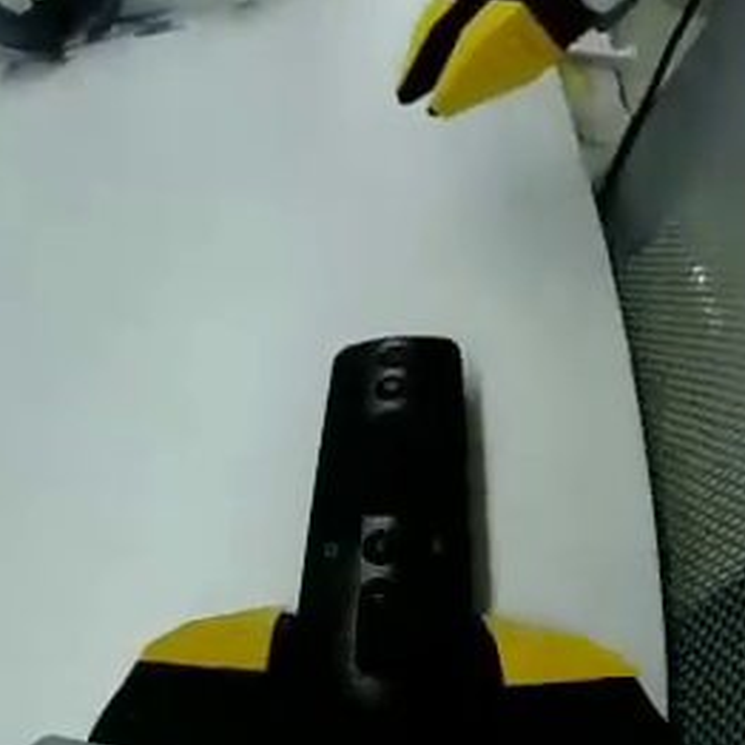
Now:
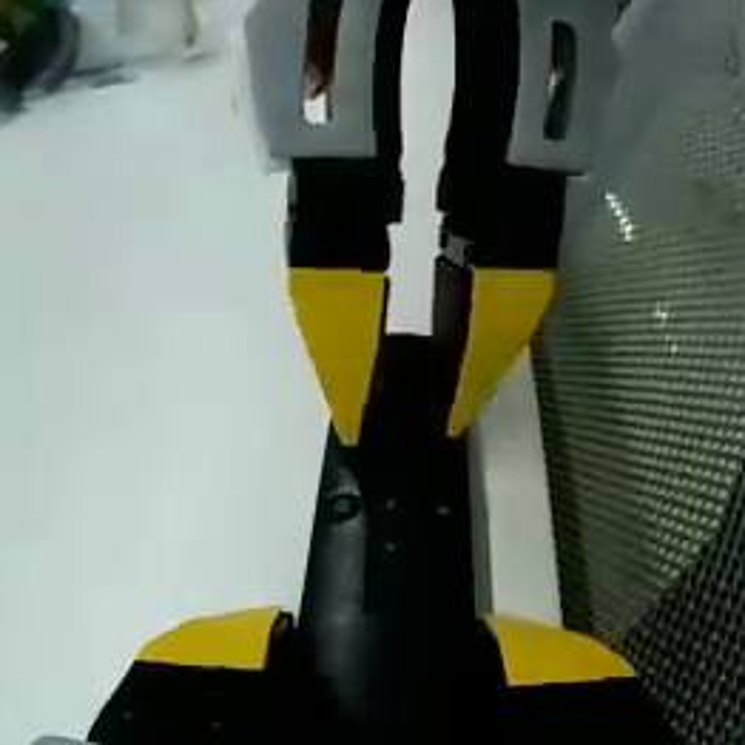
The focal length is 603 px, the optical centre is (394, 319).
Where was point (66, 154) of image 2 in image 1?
[116, 102]
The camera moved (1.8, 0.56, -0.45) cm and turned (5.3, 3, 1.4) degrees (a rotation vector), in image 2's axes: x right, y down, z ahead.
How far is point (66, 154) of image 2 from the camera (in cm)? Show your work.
In image 1: (116, 102)
Lens distortion: too large to triangulate
Estimated depth: about 37.1 cm
